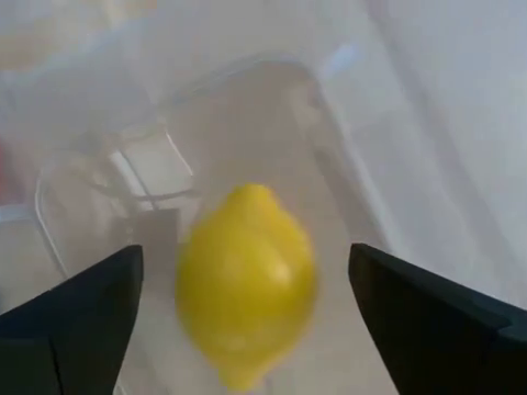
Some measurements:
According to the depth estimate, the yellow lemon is 11 centimetres from the camera.
